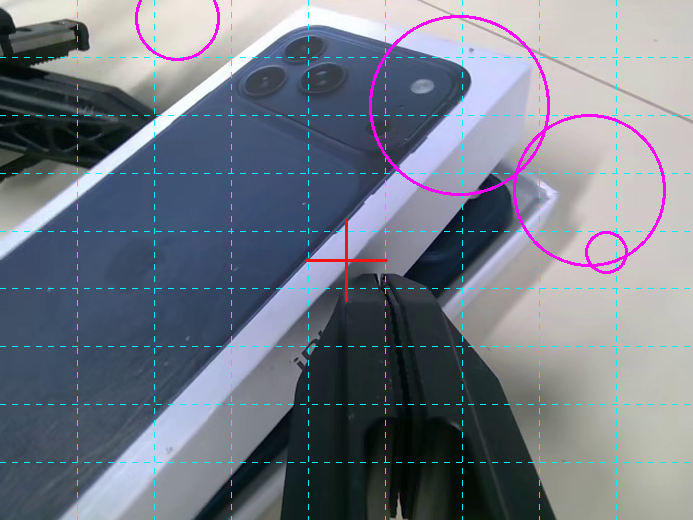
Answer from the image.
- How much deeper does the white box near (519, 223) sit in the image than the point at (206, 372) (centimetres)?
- 5.0 cm
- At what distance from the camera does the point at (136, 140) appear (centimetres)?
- 13.2 cm
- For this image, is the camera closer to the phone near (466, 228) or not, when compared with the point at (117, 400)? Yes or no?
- no
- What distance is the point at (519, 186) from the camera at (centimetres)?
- 14.3 cm
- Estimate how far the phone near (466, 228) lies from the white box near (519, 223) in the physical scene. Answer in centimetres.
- 2.0 cm
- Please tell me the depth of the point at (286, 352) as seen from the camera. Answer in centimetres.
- 8.9 cm
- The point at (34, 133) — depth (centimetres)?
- 15.6 cm
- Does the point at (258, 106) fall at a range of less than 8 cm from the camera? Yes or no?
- no
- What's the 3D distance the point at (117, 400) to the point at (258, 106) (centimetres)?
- 8.8 cm
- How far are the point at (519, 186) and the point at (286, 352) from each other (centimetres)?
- 10.0 cm
